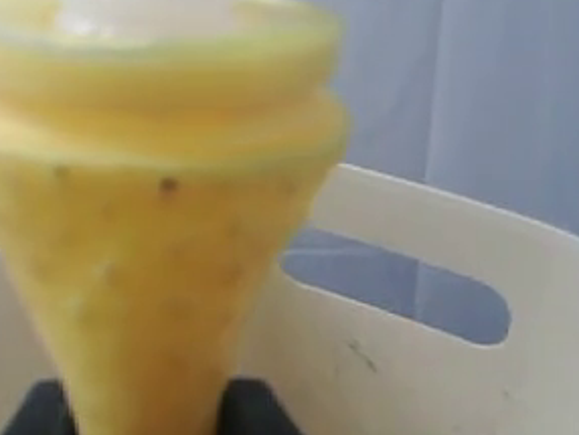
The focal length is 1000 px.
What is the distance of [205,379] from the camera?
0.098 metres

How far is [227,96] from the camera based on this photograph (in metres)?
0.087

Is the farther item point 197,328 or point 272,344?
point 272,344

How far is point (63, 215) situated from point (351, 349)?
268 mm

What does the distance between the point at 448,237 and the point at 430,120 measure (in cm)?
15.1

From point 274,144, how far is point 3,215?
25mm

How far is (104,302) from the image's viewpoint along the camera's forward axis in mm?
89

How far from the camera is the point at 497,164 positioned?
0.449 metres

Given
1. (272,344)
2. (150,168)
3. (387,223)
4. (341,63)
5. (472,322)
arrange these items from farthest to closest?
(472,322) > (341,63) > (272,344) > (387,223) > (150,168)

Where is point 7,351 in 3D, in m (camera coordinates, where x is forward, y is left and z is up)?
(0.288, 0.083, -0.040)

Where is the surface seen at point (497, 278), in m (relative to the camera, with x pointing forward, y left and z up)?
(0.302, -0.059, -0.017)

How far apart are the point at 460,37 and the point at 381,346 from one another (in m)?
0.145

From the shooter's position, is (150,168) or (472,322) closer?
(150,168)

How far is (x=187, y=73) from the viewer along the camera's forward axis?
8.5 centimetres

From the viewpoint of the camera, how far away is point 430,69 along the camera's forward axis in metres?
0.432

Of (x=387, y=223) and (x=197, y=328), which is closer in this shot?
(x=197, y=328)

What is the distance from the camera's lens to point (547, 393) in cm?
30.0

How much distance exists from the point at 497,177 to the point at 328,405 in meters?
0.145

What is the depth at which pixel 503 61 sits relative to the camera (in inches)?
16.46

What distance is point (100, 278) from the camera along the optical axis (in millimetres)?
88

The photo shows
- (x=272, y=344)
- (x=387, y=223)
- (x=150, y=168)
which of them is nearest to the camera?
(x=150, y=168)

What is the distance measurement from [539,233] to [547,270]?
0.010 metres

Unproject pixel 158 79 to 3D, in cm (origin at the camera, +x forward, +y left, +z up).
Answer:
(8.5, 1.1, 1.2)
